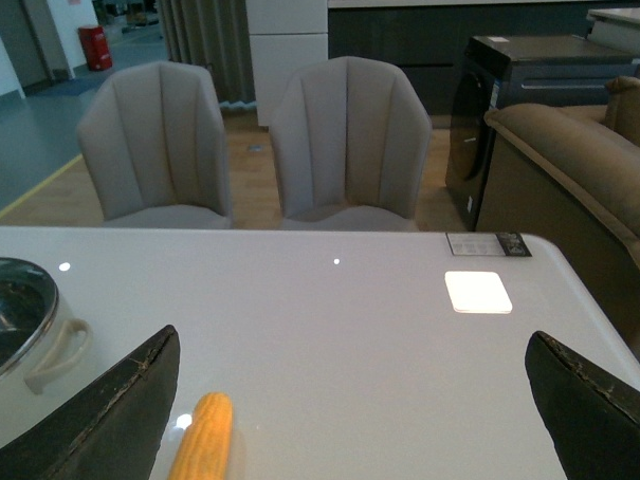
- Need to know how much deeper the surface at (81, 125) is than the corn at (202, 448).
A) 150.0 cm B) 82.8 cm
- B
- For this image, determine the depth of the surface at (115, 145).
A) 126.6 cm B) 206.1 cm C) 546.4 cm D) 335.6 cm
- A
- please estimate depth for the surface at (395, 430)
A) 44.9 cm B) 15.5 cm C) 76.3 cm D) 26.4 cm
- A
